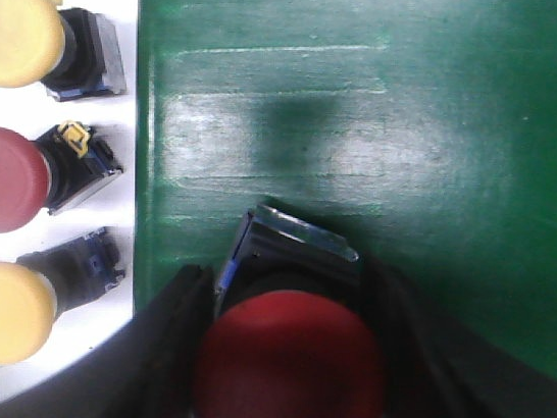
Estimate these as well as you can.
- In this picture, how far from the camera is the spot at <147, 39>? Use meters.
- Roughly 0.175 meters.
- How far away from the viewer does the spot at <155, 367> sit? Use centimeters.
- 8.1 centimeters or so.
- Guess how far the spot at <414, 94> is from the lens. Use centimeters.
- 17.2 centimeters or so.
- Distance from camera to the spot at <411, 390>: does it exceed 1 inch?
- Yes.
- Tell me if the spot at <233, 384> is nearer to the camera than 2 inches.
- No.
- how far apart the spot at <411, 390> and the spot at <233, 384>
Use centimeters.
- It comes to 3.3 centimeters.
